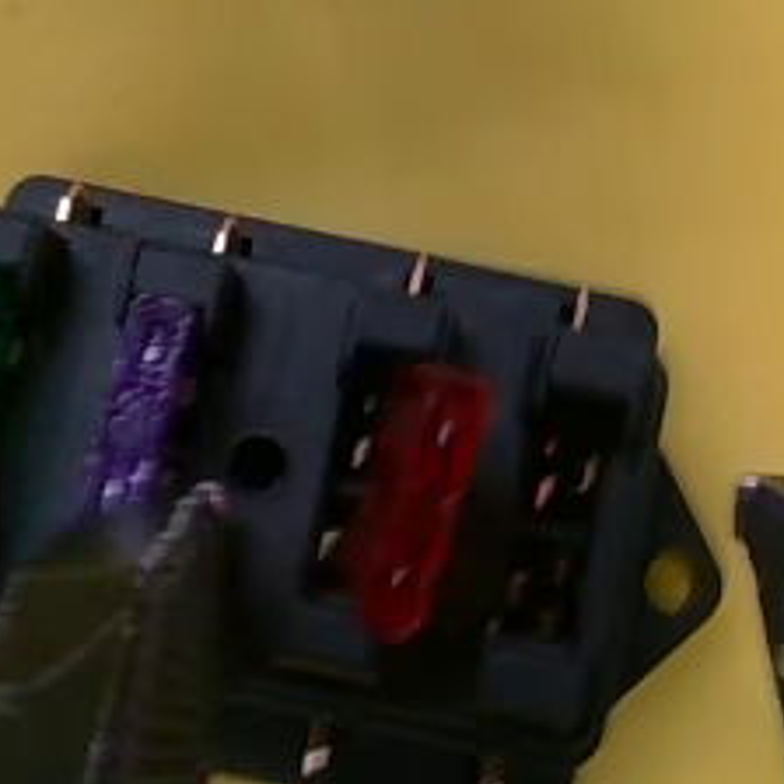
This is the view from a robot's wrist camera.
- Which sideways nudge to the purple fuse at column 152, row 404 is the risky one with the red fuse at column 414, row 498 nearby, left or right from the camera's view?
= right
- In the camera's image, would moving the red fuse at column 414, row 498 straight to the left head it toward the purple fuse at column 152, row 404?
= yes
